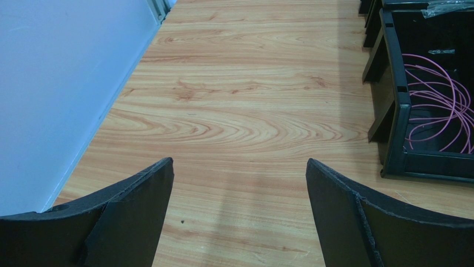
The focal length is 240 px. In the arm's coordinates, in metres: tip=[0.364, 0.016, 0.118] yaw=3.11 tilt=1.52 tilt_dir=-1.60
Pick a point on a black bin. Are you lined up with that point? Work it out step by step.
Black bin: at (437, 37)
Spot straight below the gripper: (254, 219)
Gap right in the image ≈ 0.217 m
Gap up in the image ≈ 0.175 m
Image right, in the arm's axes = (cos(yaw), sin(yaw)) = (cos(3.11), sin(3.11)) = (-1.000, 0.032)
Image up, in the arm's axes = (-sin(yaw), cos(yaw)) = (-0.032, -1.000)
Move = gap right * image right + gap up * image up = 0.217 * (-1.000, 0.032) + 0.175 * (-0.032, -1.000) = (-0.223, -0.168) m
New position = tip + move = (0.364, 0.016) + (-0.223, -0.168) = (0.141, -0.152) m
Distance to move = sqrt((-0.223)^2 + (-0.168)^2) = 0.279 m
Lined up (within 0.02 m)? 0.279 >= 0.02, so no
